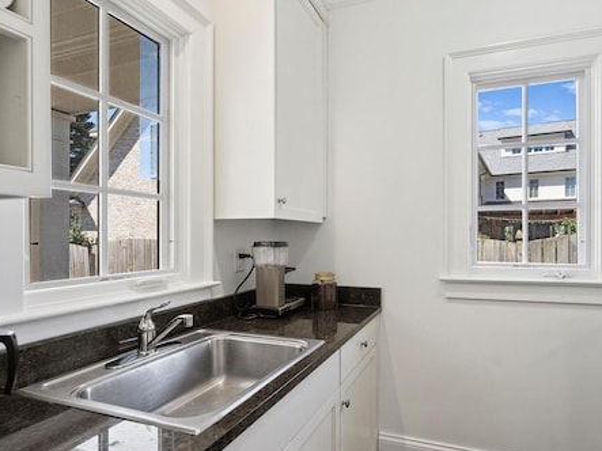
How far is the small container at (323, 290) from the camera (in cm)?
193.5
